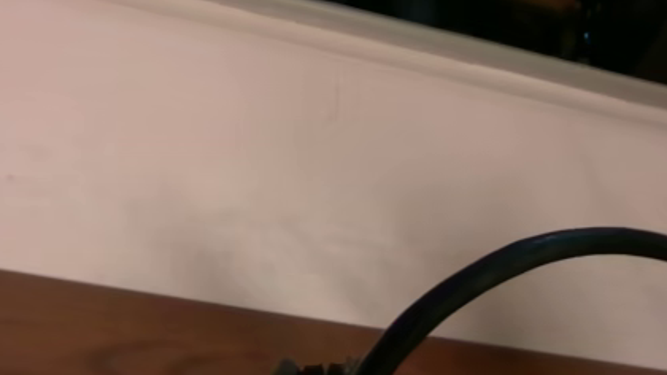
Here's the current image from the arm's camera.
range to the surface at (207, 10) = 43.1 cm
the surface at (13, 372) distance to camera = 51.3 cm
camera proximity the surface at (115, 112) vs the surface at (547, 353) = The surface at (115, 112)
